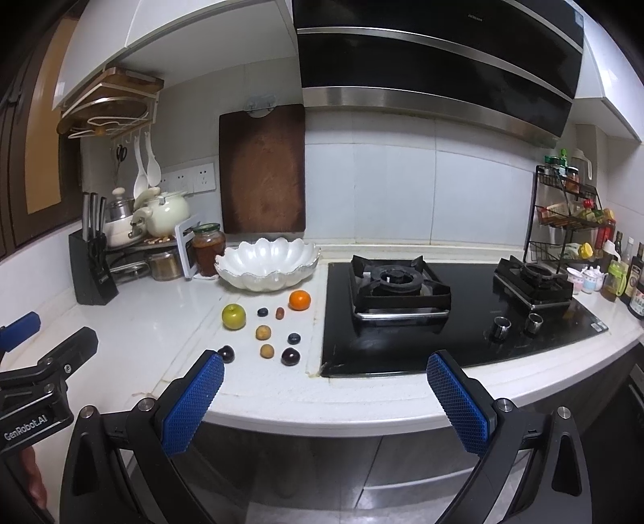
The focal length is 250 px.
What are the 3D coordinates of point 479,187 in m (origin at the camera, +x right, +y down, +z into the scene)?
(0.515, -0.301, 0.679)

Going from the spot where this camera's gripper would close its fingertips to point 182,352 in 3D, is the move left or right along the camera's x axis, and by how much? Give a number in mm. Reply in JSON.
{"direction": "left", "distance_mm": 263}

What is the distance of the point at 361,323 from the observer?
18.24 inches

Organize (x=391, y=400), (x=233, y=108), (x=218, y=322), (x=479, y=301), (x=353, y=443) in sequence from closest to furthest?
(x=391, y=400) → (x=353, y=443) → (x=218, y=322) → (x=479, y=301) → (x=233, y=108)

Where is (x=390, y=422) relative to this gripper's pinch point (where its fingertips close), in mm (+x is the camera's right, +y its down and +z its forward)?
(82, 149, 143)

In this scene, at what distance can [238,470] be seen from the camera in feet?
1.331

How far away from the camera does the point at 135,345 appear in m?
0.384

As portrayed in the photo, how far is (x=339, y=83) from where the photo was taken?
1.568 feet

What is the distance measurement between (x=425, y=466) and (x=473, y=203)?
78.4 centimetres

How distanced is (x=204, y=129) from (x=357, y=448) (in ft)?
3.053

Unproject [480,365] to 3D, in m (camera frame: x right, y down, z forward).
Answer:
(0.257, 0.147, 0.336)

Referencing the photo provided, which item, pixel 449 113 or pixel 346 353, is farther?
pixel 449 113

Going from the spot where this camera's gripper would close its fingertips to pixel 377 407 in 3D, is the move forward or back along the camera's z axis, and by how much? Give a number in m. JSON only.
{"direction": "forward", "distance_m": 0.162}

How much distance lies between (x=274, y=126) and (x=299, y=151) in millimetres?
109

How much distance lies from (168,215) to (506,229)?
3.754ft

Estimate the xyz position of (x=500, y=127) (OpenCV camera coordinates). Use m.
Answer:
(0.522, -0.445, 0.502)

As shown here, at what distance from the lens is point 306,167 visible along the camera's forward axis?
69.0 cm

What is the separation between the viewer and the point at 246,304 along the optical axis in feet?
1.788

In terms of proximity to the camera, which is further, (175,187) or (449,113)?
(175,187)

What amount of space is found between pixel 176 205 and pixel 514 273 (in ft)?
3.303

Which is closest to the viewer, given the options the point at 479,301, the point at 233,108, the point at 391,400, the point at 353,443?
the point at 391,400

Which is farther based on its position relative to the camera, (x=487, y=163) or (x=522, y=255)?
(x=522, y=255)

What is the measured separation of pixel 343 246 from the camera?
77.9cm

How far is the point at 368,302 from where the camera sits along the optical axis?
1.524ft

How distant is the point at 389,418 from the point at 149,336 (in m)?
0.477

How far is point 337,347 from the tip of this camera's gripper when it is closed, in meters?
0.282

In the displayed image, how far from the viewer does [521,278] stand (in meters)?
0.529
